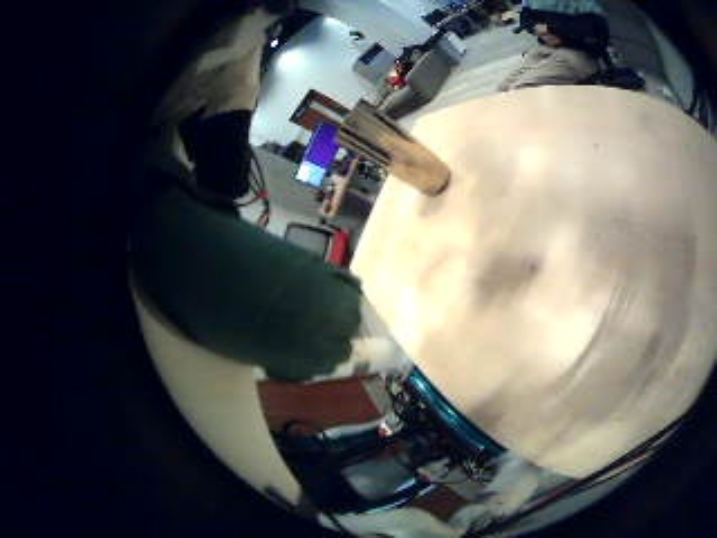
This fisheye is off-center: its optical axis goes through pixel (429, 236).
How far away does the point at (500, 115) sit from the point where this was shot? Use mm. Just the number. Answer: 368
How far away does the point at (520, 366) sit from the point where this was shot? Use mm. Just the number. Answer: 200
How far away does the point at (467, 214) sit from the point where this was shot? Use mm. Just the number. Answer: 360
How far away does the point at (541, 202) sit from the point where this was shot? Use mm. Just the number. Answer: 257
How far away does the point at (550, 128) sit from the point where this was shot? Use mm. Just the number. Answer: 267
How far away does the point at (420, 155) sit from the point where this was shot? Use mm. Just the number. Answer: 348
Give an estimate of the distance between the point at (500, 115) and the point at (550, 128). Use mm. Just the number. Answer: 153
